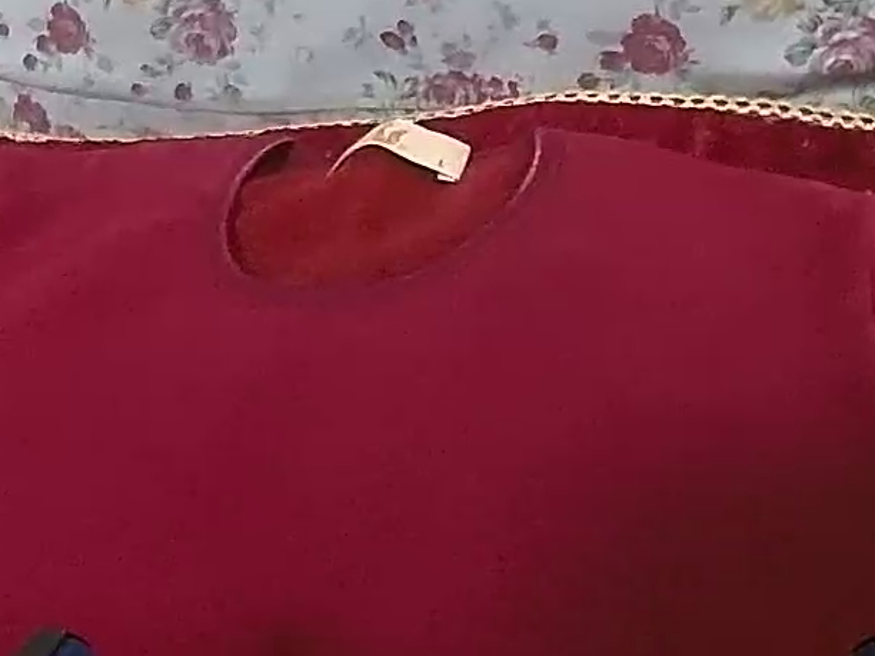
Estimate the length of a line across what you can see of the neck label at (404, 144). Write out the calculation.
Actual span ~ 3.5 cm
Edge pixels: (365, 134), (467, 160)
Apparent span = sqrt((467 - 365)**2 + (160 - 134)**2) = 105 px
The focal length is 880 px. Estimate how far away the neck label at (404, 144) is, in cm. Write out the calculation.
Distance from the camera = focal length * actual span / apparent span = 880 * 3.5 / 105 = 29.3 cm
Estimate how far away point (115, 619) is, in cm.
16.4
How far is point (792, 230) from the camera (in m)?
0.226
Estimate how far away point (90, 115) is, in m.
0.372
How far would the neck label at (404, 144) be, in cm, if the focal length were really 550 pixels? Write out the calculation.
Distance from the camera = focal length * actual span / apparent span = 550 * 3.5 / 105 = 18.3 cm
